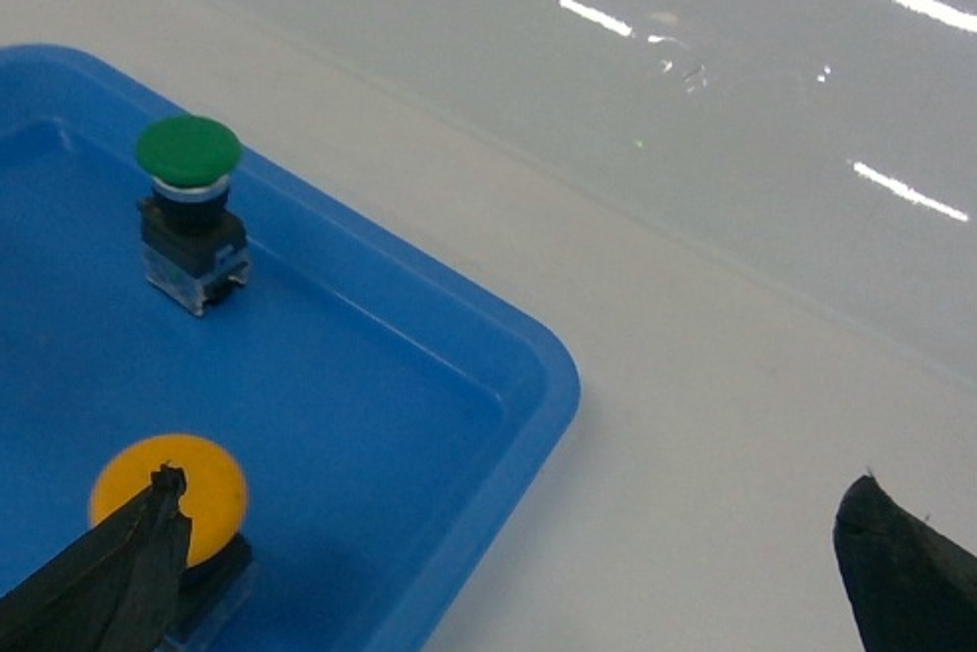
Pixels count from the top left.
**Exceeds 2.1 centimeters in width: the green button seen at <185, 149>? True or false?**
True.

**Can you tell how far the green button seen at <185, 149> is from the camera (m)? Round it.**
Around 0.28 meters.

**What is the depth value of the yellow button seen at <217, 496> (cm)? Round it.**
Around 20 centimeters.

